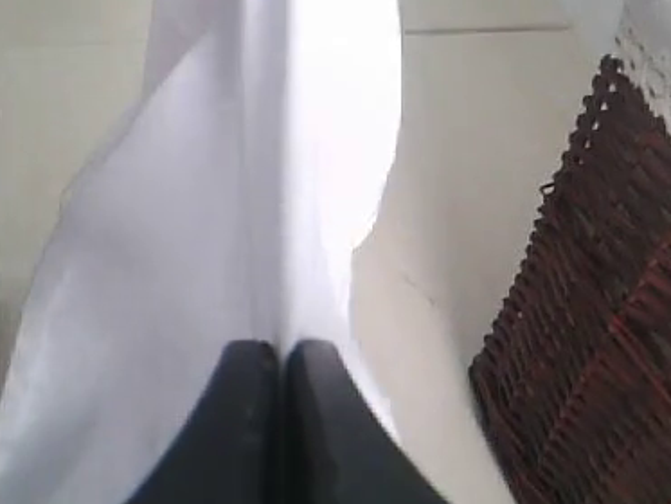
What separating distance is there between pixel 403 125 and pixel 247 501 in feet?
2.692

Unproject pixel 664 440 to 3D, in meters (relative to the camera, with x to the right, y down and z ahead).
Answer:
(0.170, 0.096, 0.491)

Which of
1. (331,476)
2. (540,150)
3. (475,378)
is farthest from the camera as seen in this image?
(540,150)

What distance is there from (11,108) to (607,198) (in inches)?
22.06

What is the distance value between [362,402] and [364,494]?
19 millimetres

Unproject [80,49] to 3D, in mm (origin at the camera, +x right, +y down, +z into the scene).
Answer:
(-262, -207, 883)

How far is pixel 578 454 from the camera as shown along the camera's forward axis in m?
0.567

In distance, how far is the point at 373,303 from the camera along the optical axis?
0.734 metres

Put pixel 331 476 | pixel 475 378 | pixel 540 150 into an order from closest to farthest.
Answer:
pixel 331 476
pixel 475 378
pixel 540 150

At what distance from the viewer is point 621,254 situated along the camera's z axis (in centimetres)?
49.6

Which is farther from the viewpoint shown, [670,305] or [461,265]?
[461,265]

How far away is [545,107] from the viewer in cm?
94.3

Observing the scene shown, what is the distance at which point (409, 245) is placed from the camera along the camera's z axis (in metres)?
0.781

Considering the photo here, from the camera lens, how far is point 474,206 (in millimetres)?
829

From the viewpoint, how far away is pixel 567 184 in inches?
21.28

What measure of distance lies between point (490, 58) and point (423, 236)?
0.292 metres

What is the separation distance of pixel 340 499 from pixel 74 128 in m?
0.780

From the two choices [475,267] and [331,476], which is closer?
[331,476]

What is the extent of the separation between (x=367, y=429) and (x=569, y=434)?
1.655ft

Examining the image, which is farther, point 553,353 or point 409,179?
point 409,179

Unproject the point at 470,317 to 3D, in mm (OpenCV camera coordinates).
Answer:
(109, 53, 743)

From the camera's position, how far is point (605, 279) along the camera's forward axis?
51.4cm

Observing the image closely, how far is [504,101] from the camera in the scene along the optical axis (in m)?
0.938
